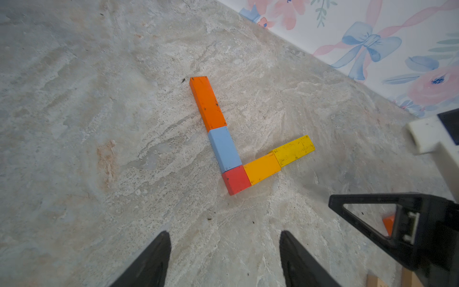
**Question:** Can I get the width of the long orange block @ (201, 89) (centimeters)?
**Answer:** roughly 3.1 cm

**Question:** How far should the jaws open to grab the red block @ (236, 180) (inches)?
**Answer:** 1.3 in

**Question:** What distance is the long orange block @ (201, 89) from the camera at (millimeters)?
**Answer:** Close to 250 mm.

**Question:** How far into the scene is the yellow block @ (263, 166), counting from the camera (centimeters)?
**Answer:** The depth is 24.0 cm.

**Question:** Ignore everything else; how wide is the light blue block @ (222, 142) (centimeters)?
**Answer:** 3.1 cm

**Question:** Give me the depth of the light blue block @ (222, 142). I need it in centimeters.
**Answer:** Its depth is about 23.1 cm.

